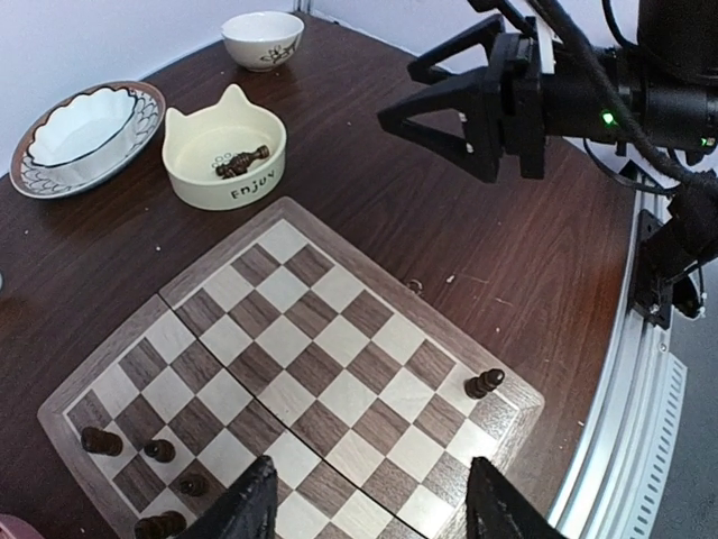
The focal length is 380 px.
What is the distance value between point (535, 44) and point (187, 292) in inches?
11.39

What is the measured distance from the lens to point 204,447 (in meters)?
0.22

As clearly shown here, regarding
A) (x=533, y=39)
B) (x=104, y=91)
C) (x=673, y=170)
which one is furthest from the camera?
(x=104, y=91)

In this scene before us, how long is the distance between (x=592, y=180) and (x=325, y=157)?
38.5cm

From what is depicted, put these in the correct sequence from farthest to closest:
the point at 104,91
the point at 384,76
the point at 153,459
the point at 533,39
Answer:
the point at 384,76 → the point at 104,91 → the point at 153,459 → the point at 533,39

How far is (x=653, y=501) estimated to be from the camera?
0.25 metres

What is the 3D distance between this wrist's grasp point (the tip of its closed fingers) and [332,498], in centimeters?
15.2

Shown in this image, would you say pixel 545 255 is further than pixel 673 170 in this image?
Yes

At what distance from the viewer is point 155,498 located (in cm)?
19.2

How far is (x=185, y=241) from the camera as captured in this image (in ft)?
1.05

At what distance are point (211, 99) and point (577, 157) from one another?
533mm

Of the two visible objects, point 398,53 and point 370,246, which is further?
point 398,53

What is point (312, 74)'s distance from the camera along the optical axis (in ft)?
1.60

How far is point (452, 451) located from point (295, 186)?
28.3cm

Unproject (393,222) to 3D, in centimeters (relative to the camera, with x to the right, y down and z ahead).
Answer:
(2.4, -5.6, 36.7)

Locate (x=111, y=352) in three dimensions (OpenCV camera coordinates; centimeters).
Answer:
(-19.2, 5.3, 23.4)

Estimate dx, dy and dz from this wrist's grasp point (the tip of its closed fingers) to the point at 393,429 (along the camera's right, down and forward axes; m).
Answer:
(0.015, 0.049, 0.152)

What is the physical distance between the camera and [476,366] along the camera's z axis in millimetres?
278

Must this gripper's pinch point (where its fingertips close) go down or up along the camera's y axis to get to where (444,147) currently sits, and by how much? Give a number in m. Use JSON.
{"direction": "up", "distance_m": 0.131}

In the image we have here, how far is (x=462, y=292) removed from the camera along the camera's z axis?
340 mm

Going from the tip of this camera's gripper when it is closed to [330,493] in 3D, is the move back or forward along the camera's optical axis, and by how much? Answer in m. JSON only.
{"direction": "forward", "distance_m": 0.123}

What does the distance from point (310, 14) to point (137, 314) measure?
73.0cm

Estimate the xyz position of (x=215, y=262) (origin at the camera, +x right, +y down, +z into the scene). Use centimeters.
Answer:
(-12.3, -1.4, 28.6)

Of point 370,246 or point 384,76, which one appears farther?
point 384,76

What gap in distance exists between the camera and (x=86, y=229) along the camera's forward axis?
307 millimetres

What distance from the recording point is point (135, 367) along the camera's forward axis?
233 millimetres

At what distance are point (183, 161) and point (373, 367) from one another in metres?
0.28
